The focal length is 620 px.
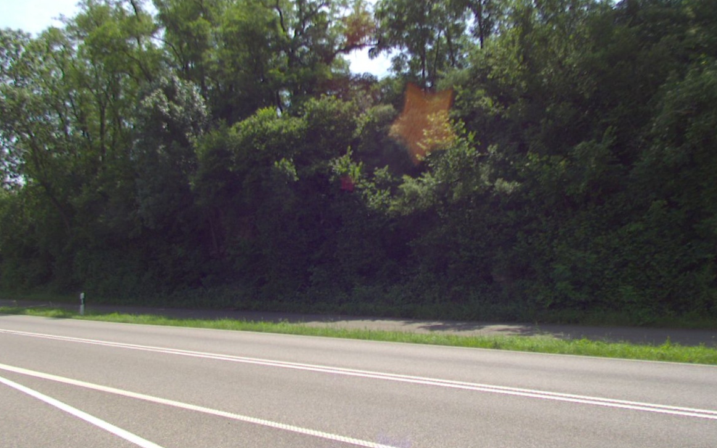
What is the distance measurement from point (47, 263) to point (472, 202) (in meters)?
40.4

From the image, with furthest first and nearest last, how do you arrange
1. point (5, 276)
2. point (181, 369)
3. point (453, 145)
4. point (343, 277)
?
point (5, 276) → point (343, 277) → point (453, 145) → point (181, 369)

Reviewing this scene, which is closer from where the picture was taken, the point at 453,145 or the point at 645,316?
the point at 645,316

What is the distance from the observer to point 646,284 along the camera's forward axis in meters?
18.2

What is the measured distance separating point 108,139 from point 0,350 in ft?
122

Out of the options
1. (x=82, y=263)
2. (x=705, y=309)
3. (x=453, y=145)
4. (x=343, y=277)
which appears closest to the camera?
(x=705, y=309)

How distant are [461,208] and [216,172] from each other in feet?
36.5

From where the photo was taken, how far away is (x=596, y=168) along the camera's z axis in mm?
19369

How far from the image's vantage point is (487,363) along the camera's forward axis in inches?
406

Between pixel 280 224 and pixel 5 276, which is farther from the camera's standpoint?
pixel 5 276

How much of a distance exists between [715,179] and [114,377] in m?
16.3

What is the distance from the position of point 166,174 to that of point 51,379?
22551mm

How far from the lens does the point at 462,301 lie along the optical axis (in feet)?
71.4

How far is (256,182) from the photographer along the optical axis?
2683 cm

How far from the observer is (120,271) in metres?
37.8

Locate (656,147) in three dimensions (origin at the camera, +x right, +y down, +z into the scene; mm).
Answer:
(8849, -2188, 18876)

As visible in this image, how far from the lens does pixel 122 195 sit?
35458 mm

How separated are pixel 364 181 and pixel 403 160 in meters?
2.46

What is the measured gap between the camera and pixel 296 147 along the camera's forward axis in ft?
103

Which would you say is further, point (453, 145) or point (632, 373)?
point (453, 145)

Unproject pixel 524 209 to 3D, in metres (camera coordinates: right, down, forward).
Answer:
(5.63, -0.45, 21.22)

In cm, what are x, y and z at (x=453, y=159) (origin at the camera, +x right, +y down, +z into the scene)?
(339, -223, 2246)

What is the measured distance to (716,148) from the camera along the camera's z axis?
1786 cm
